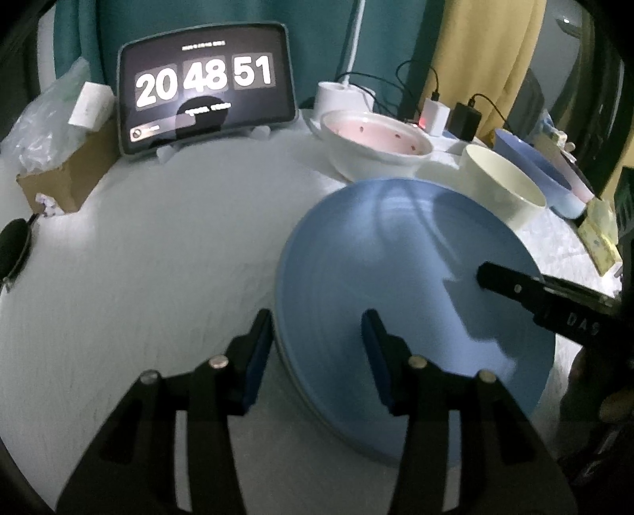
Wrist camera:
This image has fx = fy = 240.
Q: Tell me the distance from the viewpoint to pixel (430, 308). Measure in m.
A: Maybe 0.142 m.
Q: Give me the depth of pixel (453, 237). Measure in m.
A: About 0.171 m from the camera.
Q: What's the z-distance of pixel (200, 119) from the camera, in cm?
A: Estimated at 25.0 cm.
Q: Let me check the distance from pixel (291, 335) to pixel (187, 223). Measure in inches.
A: Around 5.5 in, point to point.
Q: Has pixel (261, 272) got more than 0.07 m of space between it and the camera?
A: Yes
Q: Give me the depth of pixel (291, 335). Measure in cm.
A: Its depth is about 10.6 cm.
